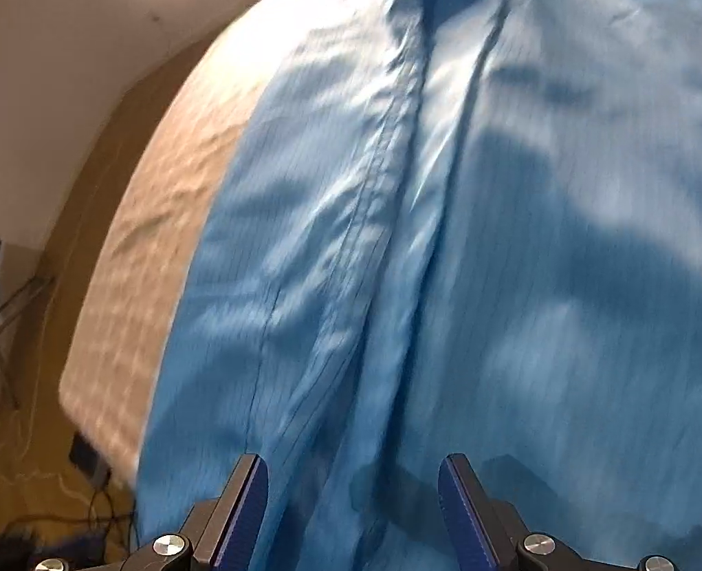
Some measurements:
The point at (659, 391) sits 0.088 metres from the camera.
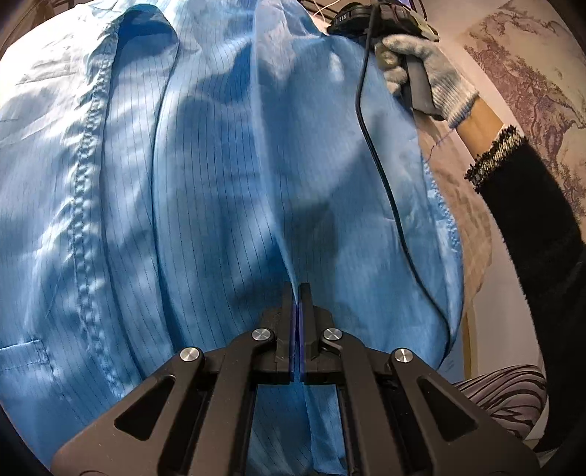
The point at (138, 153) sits 0.099 metres from the camera.
